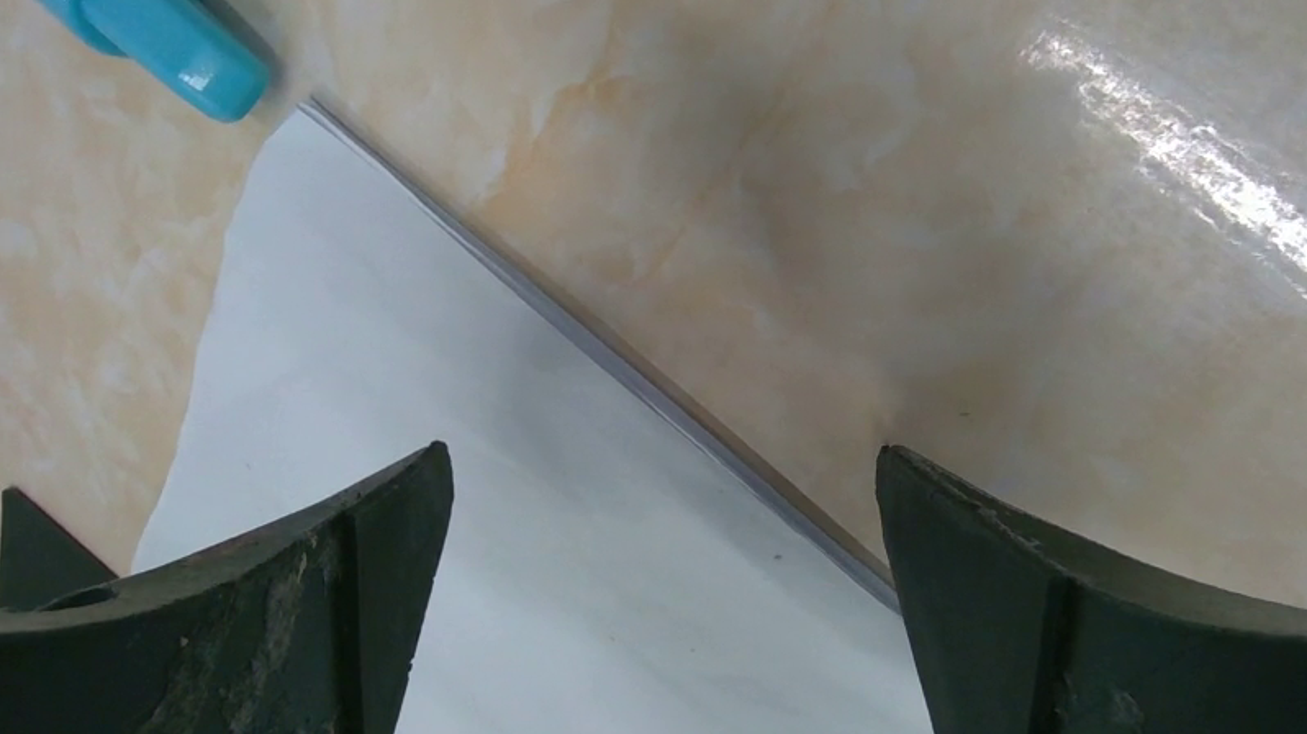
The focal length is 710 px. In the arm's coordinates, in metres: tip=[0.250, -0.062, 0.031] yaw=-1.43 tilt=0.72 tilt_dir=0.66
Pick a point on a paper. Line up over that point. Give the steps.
Paper: at (644, 623)
Spot straight below the gripper: (697, 430)
Offset right in the picture: about -0.015 m
Offset up in the picture: about -0.057 m
Picture right, in the arm's axes = (cos(yaw), sin(yaw)) = (cos(-1.43), sin(-1.43)) = (0.140, -0.990)
Picture up, in the arm's axes = (-sin(yaw), cos(yaw)) = (0.990, 0.140)
Move = offset right * picture right + offset up * picture up = -0.015 * (0.140, -0.990) + (-0.057) * (0.990, 0.140) = (-0.059, 0.007) m
Goal = tip + move = (0.250, -0.062) + (-0.059, 0.007) = (0.191, -0.055) m
Distance to move = sqrt((-0.059)^2 + 0.007^2) = 0.059 m
Lined up already (within 0.02 m)? 0.059 >= 0.02, so no
